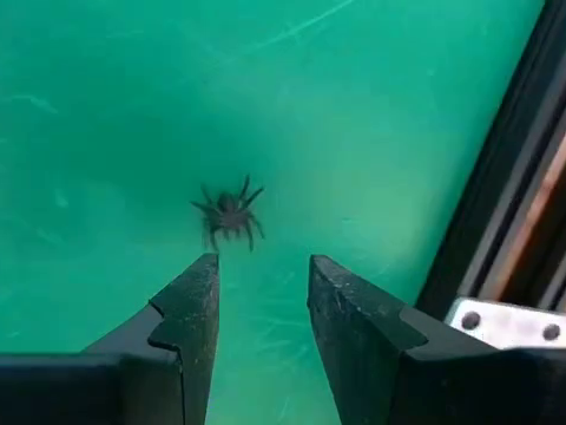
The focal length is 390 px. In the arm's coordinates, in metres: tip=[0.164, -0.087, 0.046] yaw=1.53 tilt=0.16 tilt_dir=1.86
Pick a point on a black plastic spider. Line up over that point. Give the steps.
Black plastic spider: pixel (229, 217)
Where the gripper would land: (240, 213)
Error right in the picture ~ -0.005 m
Error up in the picture ~ -0.001 m
Picture right, in the arm's axes = (cos(yaw), sin(yaw)) = (cos(1.53), sin(1.53)) = (0.041, 0.999)
Picture up, in the arm's axes = (-sin(yaw), cos(yaw)) = (-0.999, 0.041)
Move = error right * picture right + error up * picture up = -0.005 * (0.041, 0.999) + (-0.001) * (-0.999, 0.041) = (0.001, -0.005) m
New position = tip + move = (0.164, -0.087) + (0.001, -0.005) = (0.165, -0.092) m
Distance to move = sqrt(0.001**2 + (-0.005)**2) = 0.005 m
Already lined up (within 0.02 m)? 0.005 < 0.02, so yes
